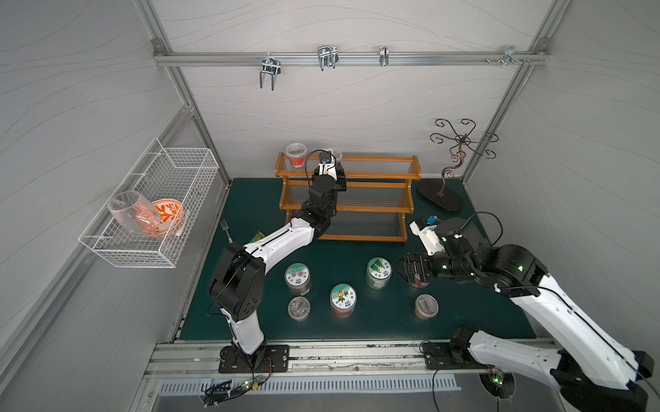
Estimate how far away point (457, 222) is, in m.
0.485
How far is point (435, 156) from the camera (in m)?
1.179
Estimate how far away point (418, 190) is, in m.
1.191
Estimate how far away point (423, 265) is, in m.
0.555
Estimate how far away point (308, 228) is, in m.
0.620
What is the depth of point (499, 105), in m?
0.979
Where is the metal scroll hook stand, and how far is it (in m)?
(458, 152), 0.862 m
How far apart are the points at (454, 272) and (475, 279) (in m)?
0.064
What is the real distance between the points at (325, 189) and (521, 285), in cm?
42.9
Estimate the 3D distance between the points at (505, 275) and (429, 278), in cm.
16.6
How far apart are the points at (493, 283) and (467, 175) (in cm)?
93.5
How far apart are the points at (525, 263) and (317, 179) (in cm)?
46.1
